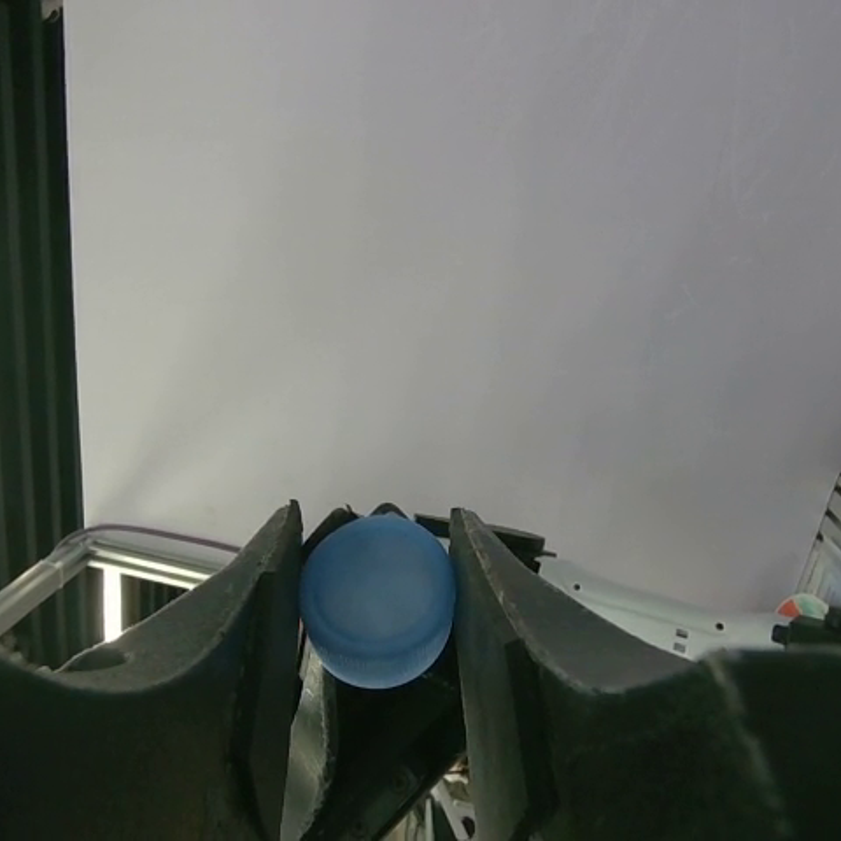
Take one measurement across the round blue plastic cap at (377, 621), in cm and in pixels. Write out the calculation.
True span: about 3.3 cm
Endpoints: (377, 515), (377, 687)
Apparent span = 687 - 515 = 172 px
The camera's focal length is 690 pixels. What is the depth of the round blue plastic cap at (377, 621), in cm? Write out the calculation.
Depth = focal length * true span / apparent span = 690 * 3.3 / 172 = 13.2 cm
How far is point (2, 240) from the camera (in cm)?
202.2
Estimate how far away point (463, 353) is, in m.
0.78
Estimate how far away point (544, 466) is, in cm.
80.7
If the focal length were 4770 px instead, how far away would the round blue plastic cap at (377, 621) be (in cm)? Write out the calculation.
Depth = focal length * true span / apparent span = 4770 * 3.3 / 172 = 91.5 cm
